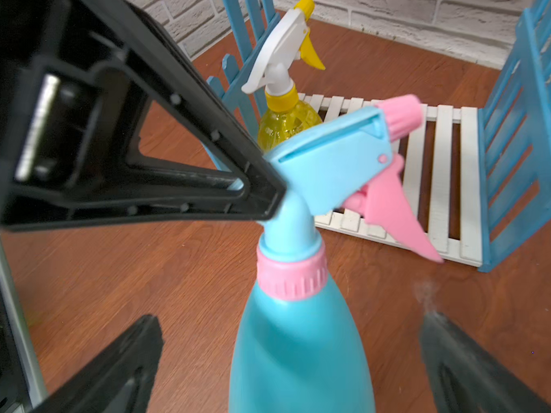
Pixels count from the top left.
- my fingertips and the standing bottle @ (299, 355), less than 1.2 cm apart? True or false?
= False
